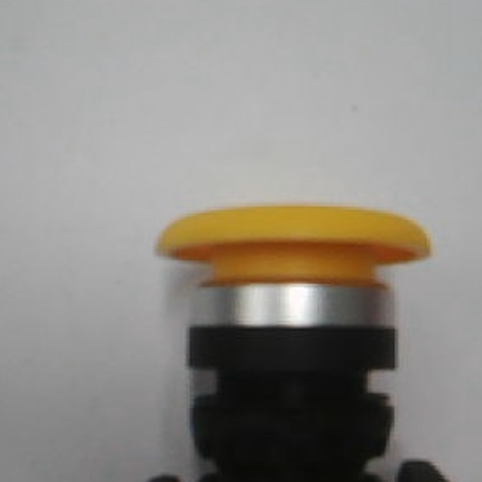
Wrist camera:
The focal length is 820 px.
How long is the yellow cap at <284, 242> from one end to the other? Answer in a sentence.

Measured end to end, the yellow cap at <284, 242> is approximately 3.6 cm.

